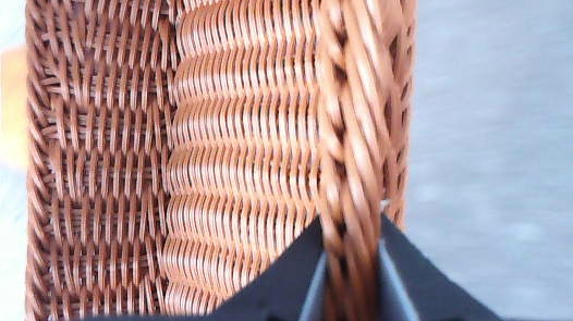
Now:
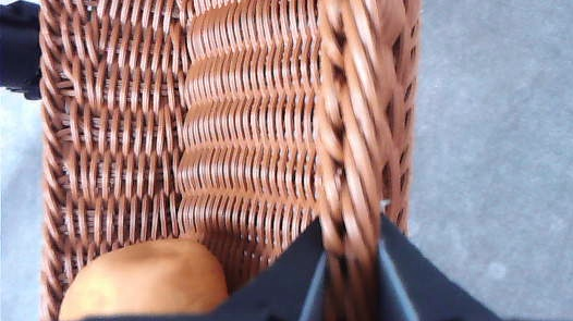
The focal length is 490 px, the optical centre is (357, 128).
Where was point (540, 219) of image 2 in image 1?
[571, 173]
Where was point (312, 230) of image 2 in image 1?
on the gripper
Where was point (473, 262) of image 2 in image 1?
[500, 225]
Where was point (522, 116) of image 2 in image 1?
[544, 63]
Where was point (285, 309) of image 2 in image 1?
on the gripper
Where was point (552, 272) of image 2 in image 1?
out of view
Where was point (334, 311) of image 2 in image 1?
on the gripper
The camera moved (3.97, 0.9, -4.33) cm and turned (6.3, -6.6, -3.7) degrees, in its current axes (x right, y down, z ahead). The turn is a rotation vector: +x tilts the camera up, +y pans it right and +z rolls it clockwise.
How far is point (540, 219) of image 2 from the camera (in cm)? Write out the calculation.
In image 1: (571, 173)
Lens distortion: small
Without the rotation = (571, 173) rotated by (-6.3, 6.6, 3.7) degrees = (641, 249)
Parallax in x = 641 − 540 = 101 px
Pixels from centre = 641 − 357 = 284 px
Depth = (focal length × move right − pixels from centre × move ahead) / parallax = (490 × 3.97 − 284 × (-4.33)) / 101 = (1945.3 − (-1229.72)) / 101 = 3175.02 / 101 = 31.4 cm
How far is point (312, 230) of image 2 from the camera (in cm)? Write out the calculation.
In image 1: it moves with the camera, so can't triangulate
Estimated depth ≈ 11.6 cm
